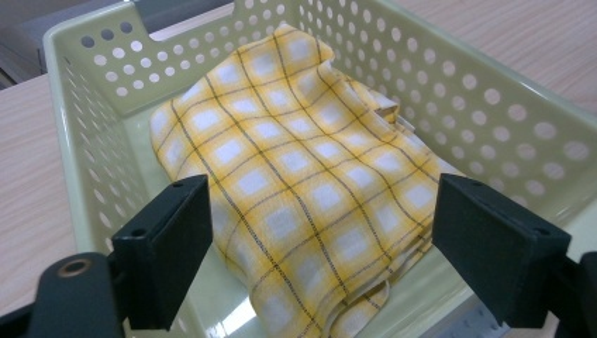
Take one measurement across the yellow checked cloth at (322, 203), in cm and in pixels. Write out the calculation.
Actual size: about 18.3 cm
Edges: (218, 65), (388, 291)
Apparent size = sqrt((388 - 218)^2 + (291 - 65)^2) = 283 px
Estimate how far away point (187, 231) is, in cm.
8.2
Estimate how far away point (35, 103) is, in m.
0.304
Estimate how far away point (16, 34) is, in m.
1.486
